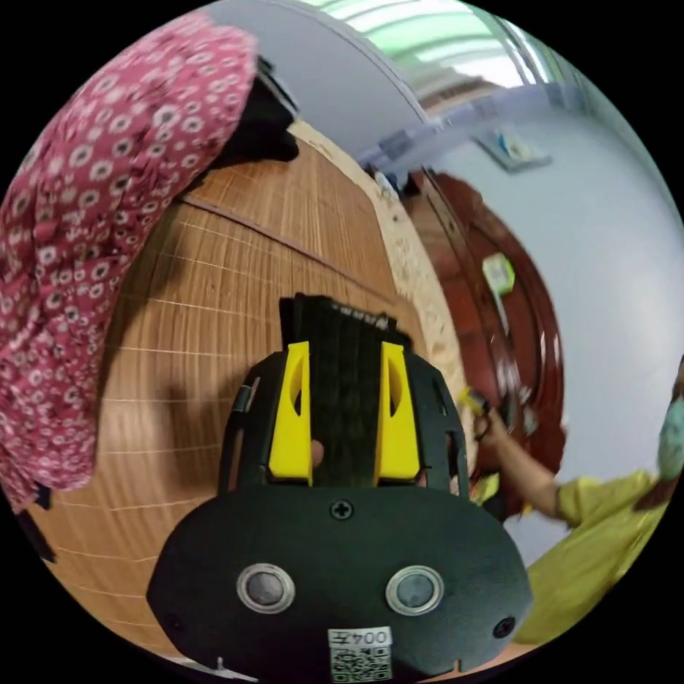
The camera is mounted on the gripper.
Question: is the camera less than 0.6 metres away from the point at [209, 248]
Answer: yep

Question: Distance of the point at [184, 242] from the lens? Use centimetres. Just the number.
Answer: 24.2

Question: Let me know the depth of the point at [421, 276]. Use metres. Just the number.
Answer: 1.007

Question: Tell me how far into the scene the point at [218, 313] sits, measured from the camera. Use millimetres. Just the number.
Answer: 269

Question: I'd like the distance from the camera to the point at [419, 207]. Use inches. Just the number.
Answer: 46.2

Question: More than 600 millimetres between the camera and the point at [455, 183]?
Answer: yep

